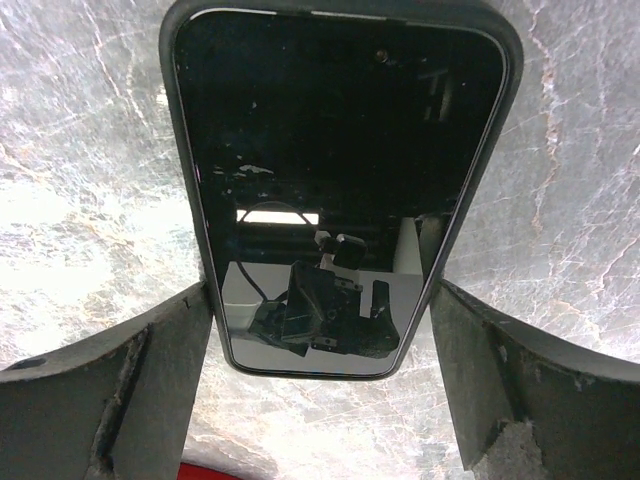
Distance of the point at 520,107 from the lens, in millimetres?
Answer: I'd estimate 99mm.
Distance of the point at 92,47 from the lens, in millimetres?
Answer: I'd estimate 88mm.
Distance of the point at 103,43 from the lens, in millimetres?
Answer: I'd estimate 88mm.
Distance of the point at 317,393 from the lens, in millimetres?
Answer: I'd estimate 217mm.
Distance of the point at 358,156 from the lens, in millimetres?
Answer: I'd estimate 100mm.
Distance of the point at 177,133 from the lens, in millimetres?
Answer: I'd estimate 98mm.
